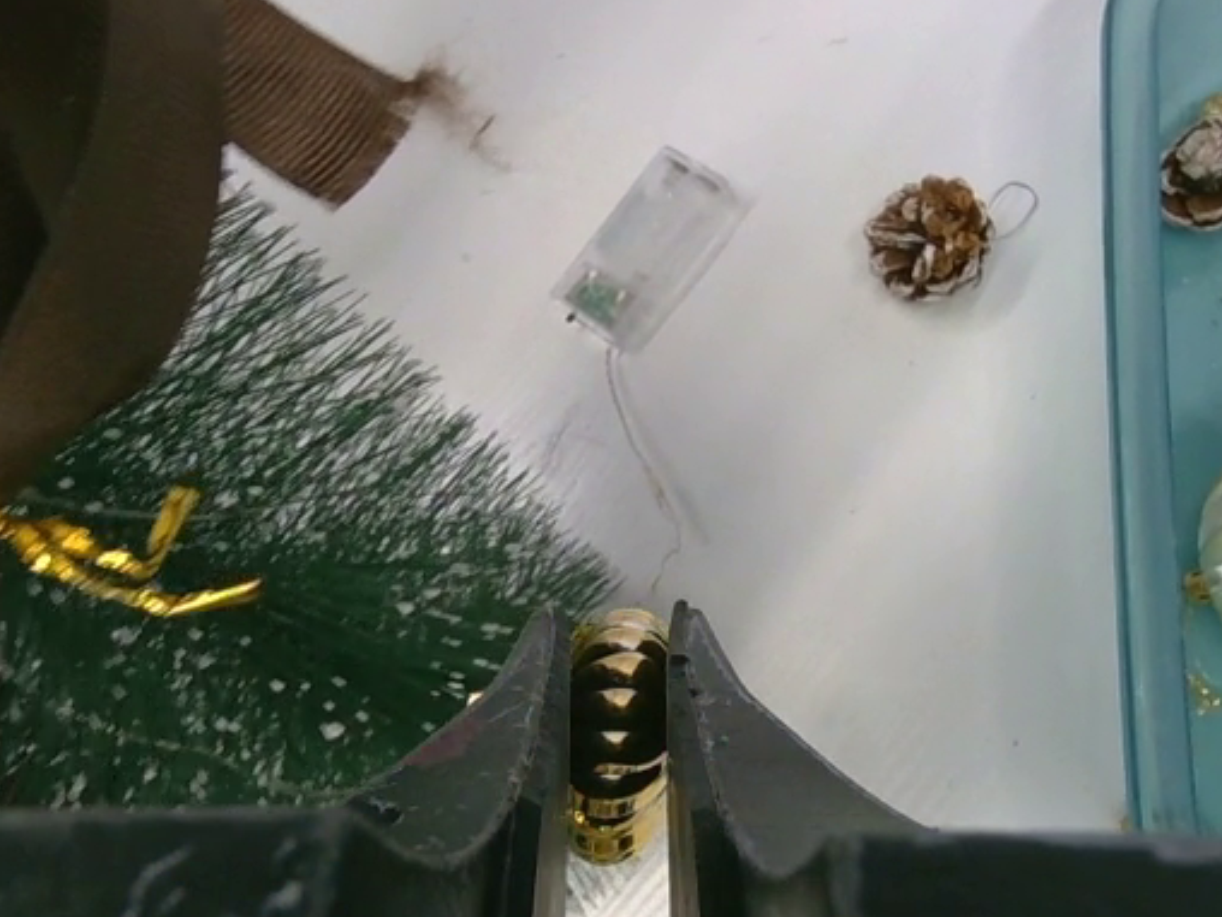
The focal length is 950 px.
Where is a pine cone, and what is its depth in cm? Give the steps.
Pixel: (932, 232)
Edges: (871, 246), (989, 227)
Size in pixels = √((989 − 871)² + (246 − 227)²) = 120 px
Real size ≈ 4.0 cm
Distance = focal length × real size / size in pixels = 950 × 4.0 / 120 = 31.7 cm
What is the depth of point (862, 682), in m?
0.33
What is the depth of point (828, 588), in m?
0.34
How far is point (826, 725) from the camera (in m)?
0.33
